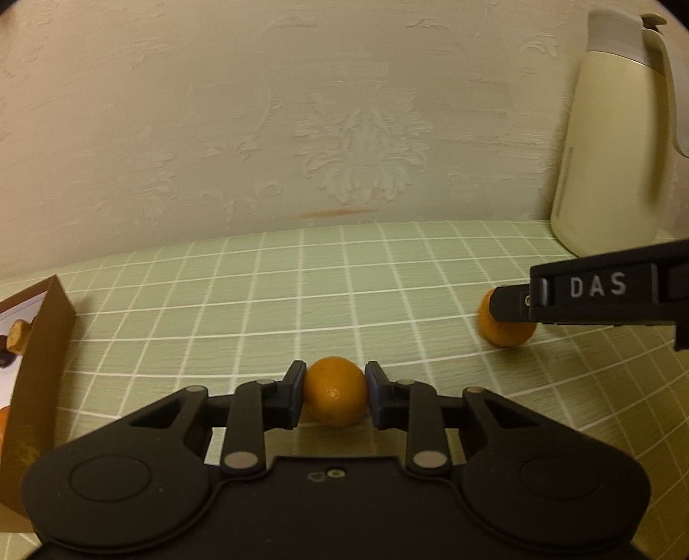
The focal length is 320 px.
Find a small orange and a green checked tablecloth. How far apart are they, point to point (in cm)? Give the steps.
Small orange: at (334, 394), depth ≈ 12.4 cm
Green checked tablecloth: at (302, 293), depth ≈ 23.0 cm
Difference across the image ≈ 4.7 cm
Depth difference = 23.0 - 12.4 = 10.6 cm
Total distance = √(difference across the image² + depth difference²) = √(4.7² + 10.6²) = 11.6 cm
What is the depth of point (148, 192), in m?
0.29
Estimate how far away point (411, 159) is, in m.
0.29
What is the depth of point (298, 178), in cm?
30.0
